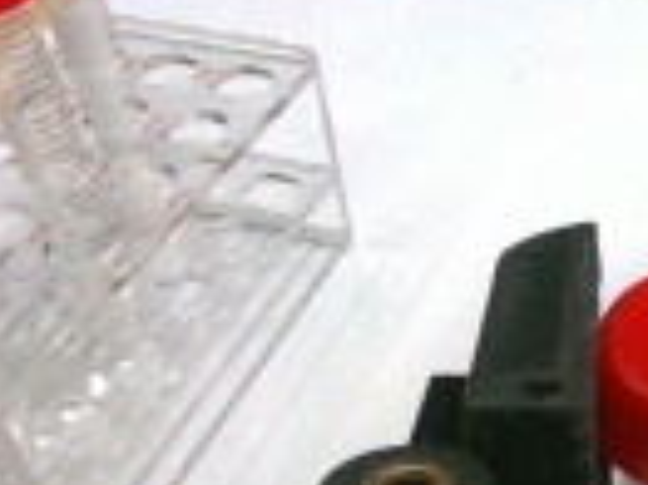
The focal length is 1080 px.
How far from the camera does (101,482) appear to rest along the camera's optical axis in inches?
11.27

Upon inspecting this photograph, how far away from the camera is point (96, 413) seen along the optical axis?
0.281 m

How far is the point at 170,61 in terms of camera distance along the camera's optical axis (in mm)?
334

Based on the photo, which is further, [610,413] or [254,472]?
[254,472]

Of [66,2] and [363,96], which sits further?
[363,96]

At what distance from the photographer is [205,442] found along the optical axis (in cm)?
31.0

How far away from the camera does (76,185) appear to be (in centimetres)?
29.1

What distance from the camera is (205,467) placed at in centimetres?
30.4

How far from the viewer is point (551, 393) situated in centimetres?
7.5

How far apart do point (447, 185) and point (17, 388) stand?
7.07 inches

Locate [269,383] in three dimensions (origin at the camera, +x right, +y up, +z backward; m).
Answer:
(-0.014, -0.041, -0.324)

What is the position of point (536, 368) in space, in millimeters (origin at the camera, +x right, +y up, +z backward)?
(15, -9, -77)

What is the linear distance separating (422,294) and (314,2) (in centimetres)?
20.2

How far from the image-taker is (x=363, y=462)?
73 millimetres

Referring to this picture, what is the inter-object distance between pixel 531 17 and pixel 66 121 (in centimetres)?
23.9

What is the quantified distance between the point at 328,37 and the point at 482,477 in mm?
416

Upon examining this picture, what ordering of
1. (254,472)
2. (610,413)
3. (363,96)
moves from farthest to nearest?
(363,96) → (254,472) → (610,413)
